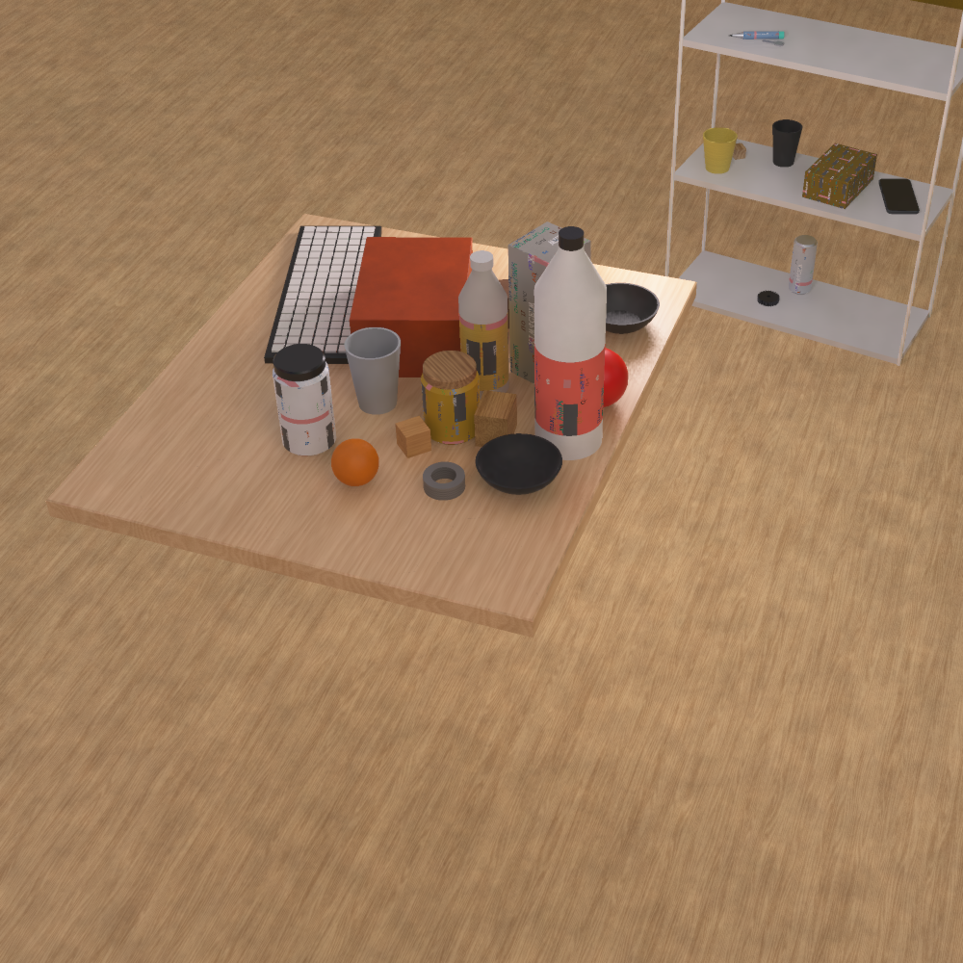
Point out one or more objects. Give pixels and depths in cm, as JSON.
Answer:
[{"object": "block", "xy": [413, 436], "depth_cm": 192.0}]

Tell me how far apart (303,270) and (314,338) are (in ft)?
0.60

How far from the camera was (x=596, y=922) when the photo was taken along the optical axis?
2252 millimetres

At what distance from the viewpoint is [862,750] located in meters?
2.49

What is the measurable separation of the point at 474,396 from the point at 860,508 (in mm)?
1290

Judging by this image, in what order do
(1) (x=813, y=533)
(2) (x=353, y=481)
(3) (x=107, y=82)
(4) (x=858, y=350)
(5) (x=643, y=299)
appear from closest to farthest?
(2) (x=353, y=481) < (5) (x=643, y=299) < (1) (x=813, y=533) < (4) (x=858, y=350) < (3) (x=107, y=82)

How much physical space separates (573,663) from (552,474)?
0.84 meters

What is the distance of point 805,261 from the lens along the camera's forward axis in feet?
11.31

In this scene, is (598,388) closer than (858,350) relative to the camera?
Yes

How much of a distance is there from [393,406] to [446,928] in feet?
2.67

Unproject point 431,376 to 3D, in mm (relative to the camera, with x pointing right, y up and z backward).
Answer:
(-63, 134, -1895)

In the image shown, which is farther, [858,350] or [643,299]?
[858,350]

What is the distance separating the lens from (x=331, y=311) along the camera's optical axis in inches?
85.58

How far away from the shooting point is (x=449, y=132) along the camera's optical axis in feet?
13.82

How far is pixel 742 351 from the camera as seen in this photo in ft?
11.05

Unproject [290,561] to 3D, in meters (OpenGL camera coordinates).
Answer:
(-0.230, -0.097, -1.797)

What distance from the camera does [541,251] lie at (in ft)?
6.32

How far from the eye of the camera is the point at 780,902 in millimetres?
2269
